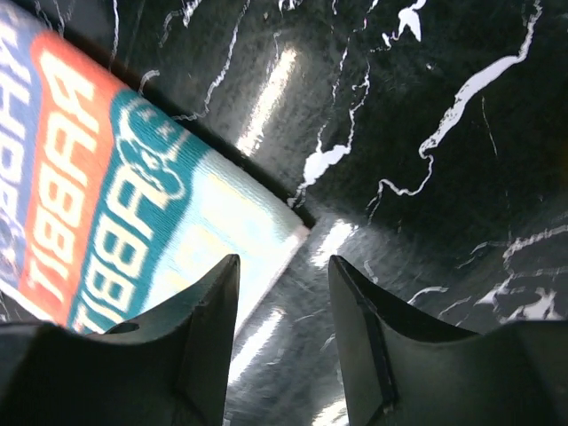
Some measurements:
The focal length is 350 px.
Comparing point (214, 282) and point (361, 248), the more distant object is point (361, 248).
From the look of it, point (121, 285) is 258 mm from the camera.
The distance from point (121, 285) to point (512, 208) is 252 mm.
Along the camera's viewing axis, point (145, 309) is 257 mm out.
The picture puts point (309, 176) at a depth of 178 mm.
